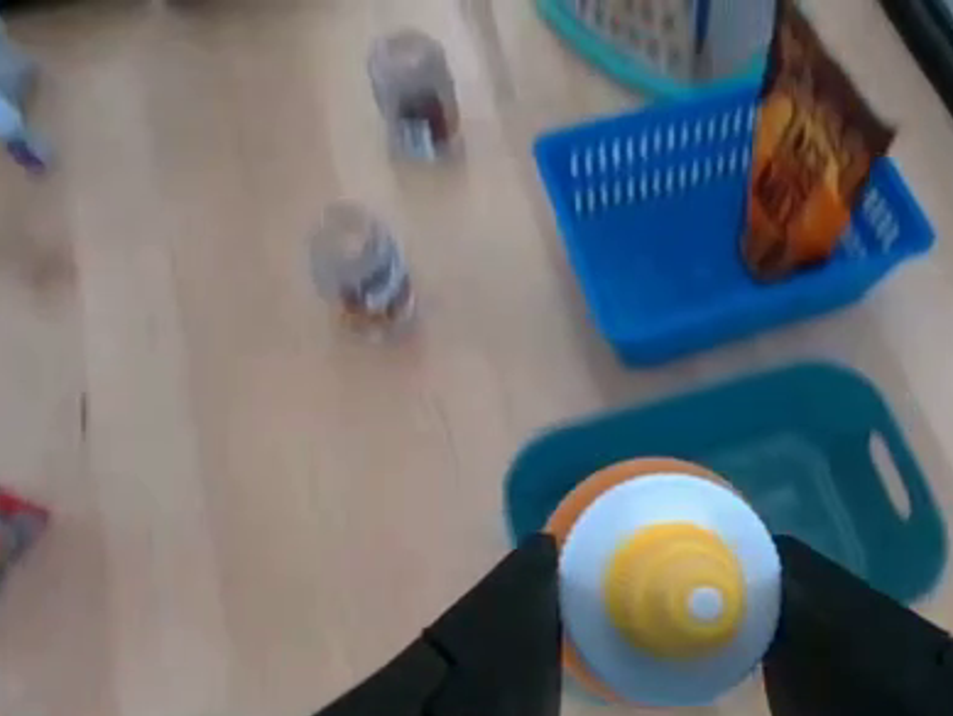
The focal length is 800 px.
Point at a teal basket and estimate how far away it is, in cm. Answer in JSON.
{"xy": [787, 427], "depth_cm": 35.7}
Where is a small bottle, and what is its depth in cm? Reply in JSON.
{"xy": [358, 261], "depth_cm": 34.6}
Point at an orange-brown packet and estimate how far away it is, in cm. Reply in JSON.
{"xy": [821, 136], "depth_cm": 31.8}
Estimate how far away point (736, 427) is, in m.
0.347
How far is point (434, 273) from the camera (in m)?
0.407
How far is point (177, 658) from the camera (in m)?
0.335
